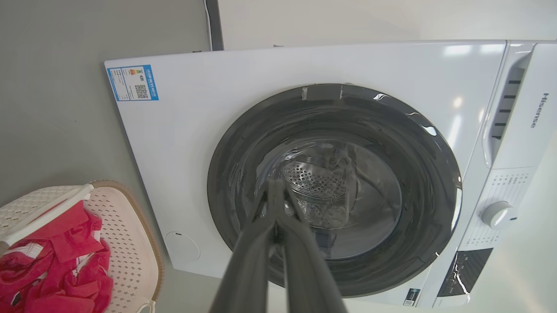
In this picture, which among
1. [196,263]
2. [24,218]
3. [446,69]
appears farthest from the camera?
[196,263]

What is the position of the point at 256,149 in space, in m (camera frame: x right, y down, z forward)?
(-0.043, -0.014, 0.448)

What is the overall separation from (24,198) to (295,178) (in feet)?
1.467

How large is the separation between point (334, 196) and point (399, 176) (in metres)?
0.142

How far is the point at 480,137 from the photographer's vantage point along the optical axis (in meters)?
0.348

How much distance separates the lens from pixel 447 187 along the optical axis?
0.369 m

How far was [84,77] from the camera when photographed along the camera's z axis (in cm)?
42.9

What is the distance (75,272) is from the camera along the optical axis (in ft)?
1.241

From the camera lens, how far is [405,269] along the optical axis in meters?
0.443

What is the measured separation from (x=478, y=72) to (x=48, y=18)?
2.161 feet

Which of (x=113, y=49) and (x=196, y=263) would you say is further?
(x=196, y=263)

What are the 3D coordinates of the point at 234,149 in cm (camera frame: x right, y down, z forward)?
(-8.4, -1.3, 44.7)

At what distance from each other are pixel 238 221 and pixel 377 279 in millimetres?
323

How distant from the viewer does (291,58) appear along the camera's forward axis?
37.3 cm

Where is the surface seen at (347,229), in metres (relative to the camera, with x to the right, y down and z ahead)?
(0.153, 0.163, 0.502)

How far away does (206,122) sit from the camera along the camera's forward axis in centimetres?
46.0

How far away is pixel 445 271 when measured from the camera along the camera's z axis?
0.463 m

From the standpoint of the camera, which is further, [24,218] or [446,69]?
[446,69]

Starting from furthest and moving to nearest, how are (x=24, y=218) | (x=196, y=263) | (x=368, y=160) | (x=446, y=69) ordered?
(x=196, y=263)
(x=368, y=160)
(x=446, y=69)
(x=24, y=218)

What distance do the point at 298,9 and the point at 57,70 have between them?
1.880 feet

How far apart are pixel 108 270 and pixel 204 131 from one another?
35.3 cm

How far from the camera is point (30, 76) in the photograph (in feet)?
1.119

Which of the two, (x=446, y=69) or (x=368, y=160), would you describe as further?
(x=368, y=160)
